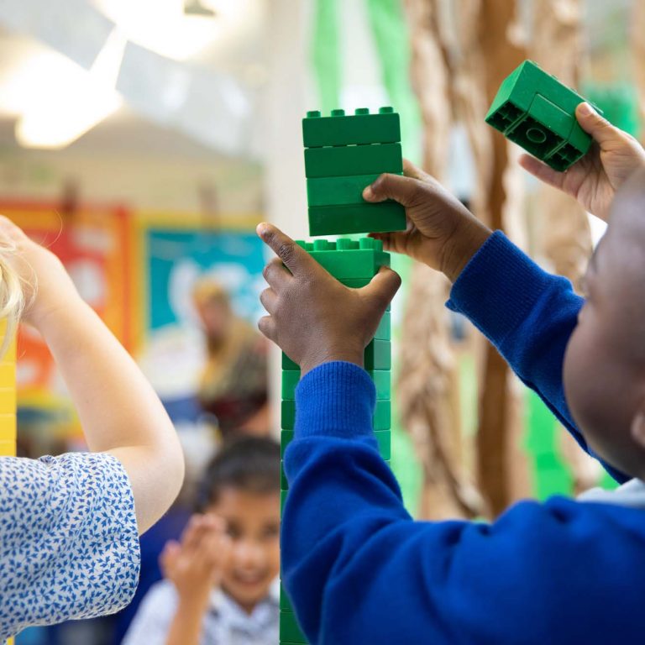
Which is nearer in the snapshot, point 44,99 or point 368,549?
point 368,549

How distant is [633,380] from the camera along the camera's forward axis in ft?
1.44

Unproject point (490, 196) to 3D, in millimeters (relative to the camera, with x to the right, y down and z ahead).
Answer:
(320, -240, 1615)

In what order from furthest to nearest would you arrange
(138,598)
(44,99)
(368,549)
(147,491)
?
(44,99)
(138,598)
(147,491)
(368,549)

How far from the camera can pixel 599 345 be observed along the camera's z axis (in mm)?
447

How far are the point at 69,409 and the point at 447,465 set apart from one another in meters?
2.34

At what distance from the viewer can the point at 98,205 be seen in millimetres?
3814

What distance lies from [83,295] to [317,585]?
3.42 m

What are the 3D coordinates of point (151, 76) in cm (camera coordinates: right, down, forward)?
(-38, -55, 190)

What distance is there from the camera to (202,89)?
2.38m

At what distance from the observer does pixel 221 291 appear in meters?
3.91

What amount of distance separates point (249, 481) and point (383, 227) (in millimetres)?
857

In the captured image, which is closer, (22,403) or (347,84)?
(347,84)

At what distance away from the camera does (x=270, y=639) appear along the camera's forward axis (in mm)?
1315

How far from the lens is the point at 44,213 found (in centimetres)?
371

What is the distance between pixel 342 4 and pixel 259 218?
2242 millimetres

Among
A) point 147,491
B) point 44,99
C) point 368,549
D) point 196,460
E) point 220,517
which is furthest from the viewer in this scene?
point 196,460

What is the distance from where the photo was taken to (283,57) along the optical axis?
1860 millimetres

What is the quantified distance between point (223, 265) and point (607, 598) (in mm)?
3679

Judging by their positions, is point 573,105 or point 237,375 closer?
point 573,105

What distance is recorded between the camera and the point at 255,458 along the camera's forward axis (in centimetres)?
146

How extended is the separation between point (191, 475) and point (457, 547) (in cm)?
214

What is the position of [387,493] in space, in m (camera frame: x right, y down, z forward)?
(0.04, 0.10, 0.50)
